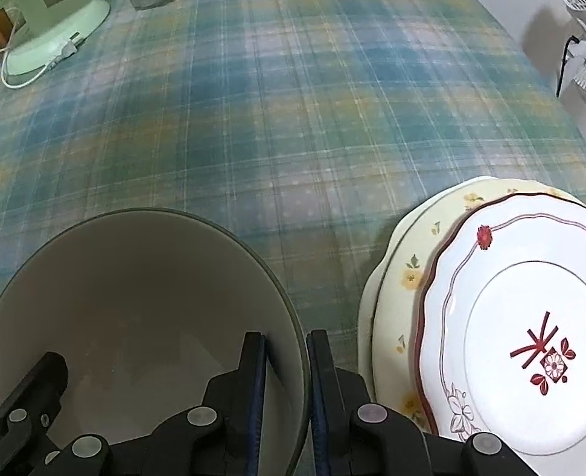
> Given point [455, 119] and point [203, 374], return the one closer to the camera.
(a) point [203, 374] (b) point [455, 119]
a
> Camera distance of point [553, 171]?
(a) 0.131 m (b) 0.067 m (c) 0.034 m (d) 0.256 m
d
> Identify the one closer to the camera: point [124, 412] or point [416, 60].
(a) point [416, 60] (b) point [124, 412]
b
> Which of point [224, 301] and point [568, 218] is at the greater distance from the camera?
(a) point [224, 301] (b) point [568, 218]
b
